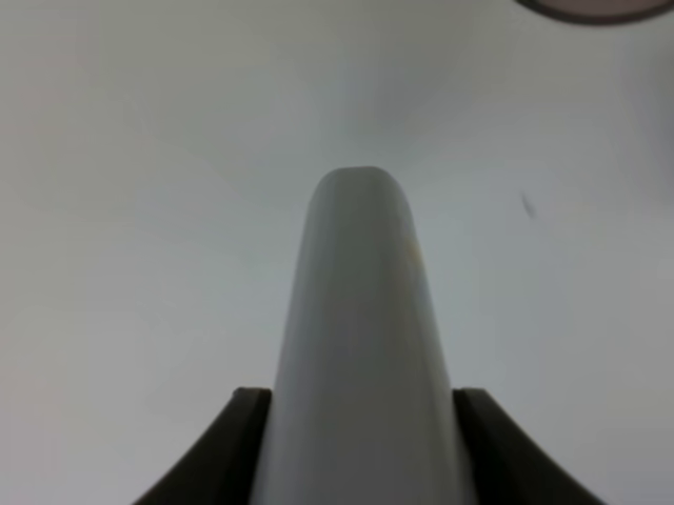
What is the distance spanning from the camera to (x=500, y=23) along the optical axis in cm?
22.1

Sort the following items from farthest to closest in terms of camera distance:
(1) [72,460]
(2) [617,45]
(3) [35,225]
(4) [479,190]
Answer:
(1) [72,460] > (3) [35,225] > (4) [479,190] > (2) [617,45]

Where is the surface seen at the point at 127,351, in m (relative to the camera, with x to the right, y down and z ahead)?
(-0.098, 0.048, 0.304)

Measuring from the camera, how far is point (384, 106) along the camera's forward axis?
23.8 centimetres

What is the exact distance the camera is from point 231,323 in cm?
29.1

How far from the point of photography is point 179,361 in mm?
304

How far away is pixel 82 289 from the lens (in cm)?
29.1

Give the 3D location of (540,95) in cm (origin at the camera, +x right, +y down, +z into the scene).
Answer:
(7.4, -5.6, 23.1)

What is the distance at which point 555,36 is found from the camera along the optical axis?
0.222 metres

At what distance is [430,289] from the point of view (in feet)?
0.893

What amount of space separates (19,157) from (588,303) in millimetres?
241

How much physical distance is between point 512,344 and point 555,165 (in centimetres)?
8.3

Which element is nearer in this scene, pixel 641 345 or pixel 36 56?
pixel 36 56

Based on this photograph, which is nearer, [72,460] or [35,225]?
[35,225]

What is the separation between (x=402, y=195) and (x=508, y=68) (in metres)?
0.059

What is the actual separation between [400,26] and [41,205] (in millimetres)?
165

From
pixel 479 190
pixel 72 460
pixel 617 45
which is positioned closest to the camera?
pixel 617 45

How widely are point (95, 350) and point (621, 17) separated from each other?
0.854 feet

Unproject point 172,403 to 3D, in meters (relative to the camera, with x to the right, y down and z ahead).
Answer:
(-0.080, 0.075, 0.316)

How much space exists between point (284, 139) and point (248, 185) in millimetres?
25

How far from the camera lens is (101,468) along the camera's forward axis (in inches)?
13.43

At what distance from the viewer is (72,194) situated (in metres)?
0.269

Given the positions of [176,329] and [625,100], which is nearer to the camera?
[625,100]
